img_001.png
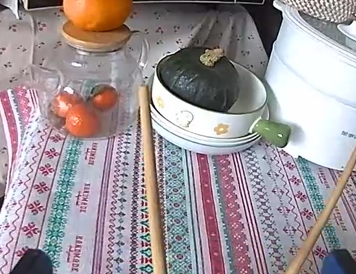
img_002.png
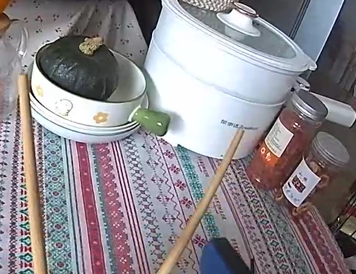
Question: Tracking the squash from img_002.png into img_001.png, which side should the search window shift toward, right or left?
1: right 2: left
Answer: 1

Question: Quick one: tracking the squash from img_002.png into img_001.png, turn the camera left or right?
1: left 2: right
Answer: 2

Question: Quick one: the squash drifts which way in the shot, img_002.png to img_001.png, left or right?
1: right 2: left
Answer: 1

